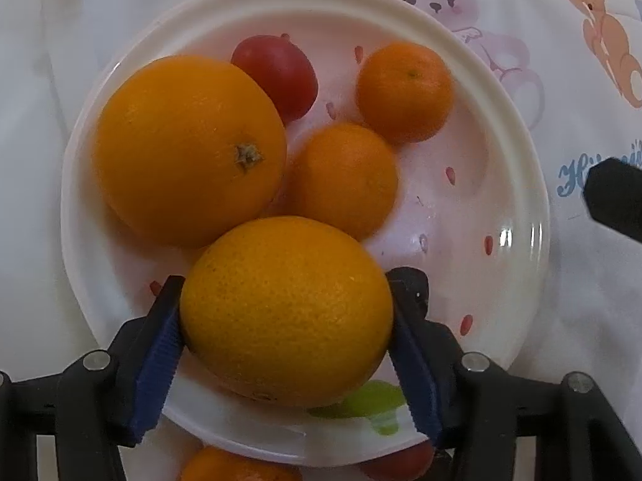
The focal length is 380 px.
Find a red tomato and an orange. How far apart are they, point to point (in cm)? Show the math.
Red tomato: at (273, 61), depth ≈ 14.1 cm
Orange: at (190, 139), depth ≈ 10.2 cm
Offset in the image plane ≈ 4.1 cm
Depth offset = 14.1 − 10.2 = 3.9 cm
Distance = √(offset in the image plane² + depth offset²) = √(4.1² + 3.9²) = 5.7 cm
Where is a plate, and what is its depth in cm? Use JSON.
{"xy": [470, 218], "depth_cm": 16.3}
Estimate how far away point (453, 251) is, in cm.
15.9
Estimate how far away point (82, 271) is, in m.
0.113
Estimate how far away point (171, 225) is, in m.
0.110
